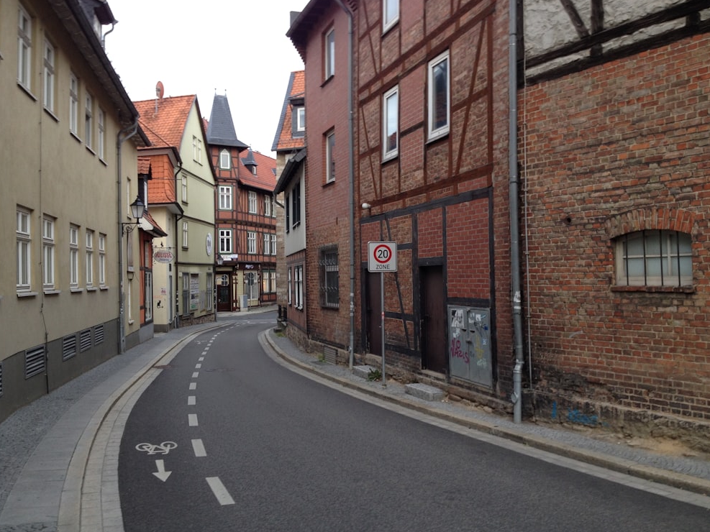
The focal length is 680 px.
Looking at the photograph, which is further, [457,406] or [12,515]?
[457,406]

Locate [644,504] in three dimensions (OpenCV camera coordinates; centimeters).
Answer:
(246, 203, 582)

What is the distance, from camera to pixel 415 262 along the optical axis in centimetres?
1288

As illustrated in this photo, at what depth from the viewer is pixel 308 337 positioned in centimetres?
2040

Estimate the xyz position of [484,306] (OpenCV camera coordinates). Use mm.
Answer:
(2000, 628, 10537)

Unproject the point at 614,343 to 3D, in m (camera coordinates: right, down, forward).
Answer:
(3.10, 0.92, 8.15)

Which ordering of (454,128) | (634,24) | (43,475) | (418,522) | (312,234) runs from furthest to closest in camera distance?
1. (312,234)
2. (454,128)
3. (634,24)
4. (43,475)
5. (418,522)

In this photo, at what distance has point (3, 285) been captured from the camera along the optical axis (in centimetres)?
979

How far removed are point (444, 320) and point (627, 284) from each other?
414 centimetres

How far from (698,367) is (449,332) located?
4.82 metres

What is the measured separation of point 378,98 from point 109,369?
30.0 ft

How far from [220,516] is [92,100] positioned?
14.1 meters

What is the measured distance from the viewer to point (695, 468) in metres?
6.71

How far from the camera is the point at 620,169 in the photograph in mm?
8032

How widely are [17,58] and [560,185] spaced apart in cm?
851

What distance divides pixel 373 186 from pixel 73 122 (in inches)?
266

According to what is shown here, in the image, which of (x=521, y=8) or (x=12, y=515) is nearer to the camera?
(x=12, y=515)

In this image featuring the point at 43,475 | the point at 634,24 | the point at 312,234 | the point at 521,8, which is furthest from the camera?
the point at 312,234

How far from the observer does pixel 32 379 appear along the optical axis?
11.3 meters

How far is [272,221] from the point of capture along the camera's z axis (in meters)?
61.0

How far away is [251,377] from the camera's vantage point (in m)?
15.4

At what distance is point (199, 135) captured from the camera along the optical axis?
4098cm

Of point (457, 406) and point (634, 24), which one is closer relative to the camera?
point (634, 24)
